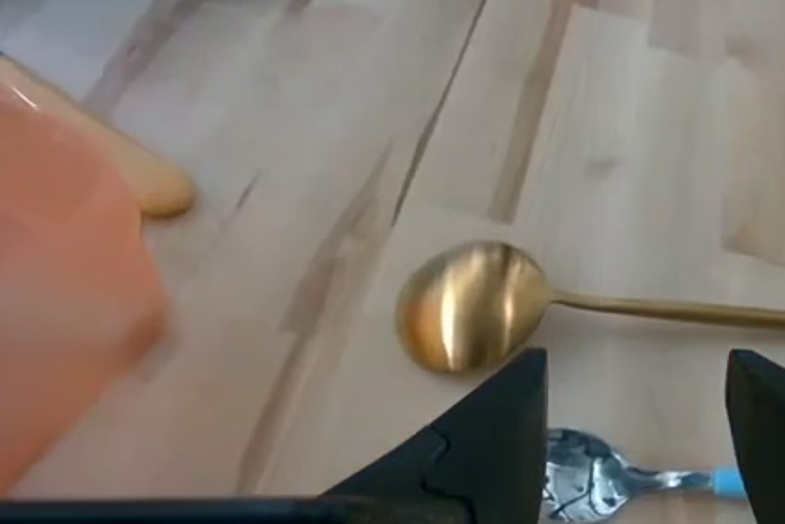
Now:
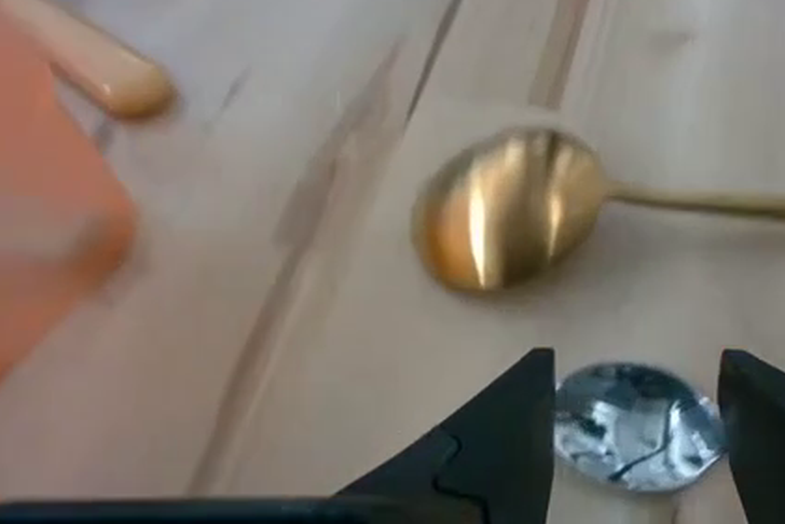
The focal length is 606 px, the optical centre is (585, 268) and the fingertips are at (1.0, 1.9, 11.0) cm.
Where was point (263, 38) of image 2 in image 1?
[270, 148]
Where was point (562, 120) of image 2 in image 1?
[515, 232]
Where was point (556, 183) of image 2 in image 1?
[510, 289]
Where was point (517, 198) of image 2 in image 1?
[479, 299]
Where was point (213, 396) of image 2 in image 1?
[235, 456]
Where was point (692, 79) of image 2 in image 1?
[618, 200]
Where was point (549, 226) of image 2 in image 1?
[504, 322]
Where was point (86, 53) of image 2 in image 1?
[126, 162]
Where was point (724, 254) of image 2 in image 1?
[638, 347]
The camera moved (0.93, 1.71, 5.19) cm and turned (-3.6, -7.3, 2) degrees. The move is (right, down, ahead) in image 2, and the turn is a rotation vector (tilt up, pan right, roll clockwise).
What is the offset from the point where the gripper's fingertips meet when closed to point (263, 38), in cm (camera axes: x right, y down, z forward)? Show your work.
Same point in image 1: (270, 148)
Lens distortion: small
With the camera's turn undone = (270, 148) rotated by (3.6, 7.3, -2) degrees = (355, 125)
Shift in x = 355 − 263 = 92 px
Pixels from centre = 355 − 585 = -230 px
Depth = (focal length × move right − pixels from centre × move ahead) ÷ shift = (606 × 0.93 − (-230) × 5.19) ÷ 92 = (563.58 − (-1193.7)) ÷ 92 = 1757.28 ÷ 92 = 19.1 cm
Right of the camera = (x − centre x) × depth ÷ focal length = (263 − 585) × 19.1 ÷ 606 = -10.1 cm
Down from the camera = (y − centre y) × depth ÷ focal length = (38 − 268) × 19.1 ÷ 606 = -7.2 cm
From the fingertips = (right, down, depth) − fingertips = (-10.1, -7.2, 19.1) − (1.0, 1.9, 11.0) = (-11.1, -9.1, 8.1) cm
If I closed now, would that point be between the fingertips? no
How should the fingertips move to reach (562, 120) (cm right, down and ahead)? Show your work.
Same point in image 1: (515, 232)
Lens distortion: small
With the camera's turn undone = (515, 232) rotated by (3.6, 7.3, -2) degrees = (590, 195)
Shift in y = 195 − 120 = 75 px
Pixels from centre = 195 − 268 = -73 px
Depth = (focal length × move down − pixels from centre × move ahead) ÷ shift = (606 × 1.71 − (-73) × 5.19) ÷ 75 = (1036.26 − (-378.87)) ÷ 75 = 1415.13 ÷ 75 = 18.9 cm
Right of the camera = (x − centre x) × depth ÷ focal length = (562 − 585) × 18.9 ÷ 606 = -0.7 cm
Down from the camera = (y − centre y) × depth ÷ focal length = (120 − 268) × 18.9 ÷ 606 = -4.6 cm
From the fingertips = (right, down, depth) − fingertips = (-0.7, -4.6, 18.9) − (1.0, 1.9, 11.0) = (-1.7, -6.5, 7.9) cm
If I closed now, would that point be between the fingertips? no
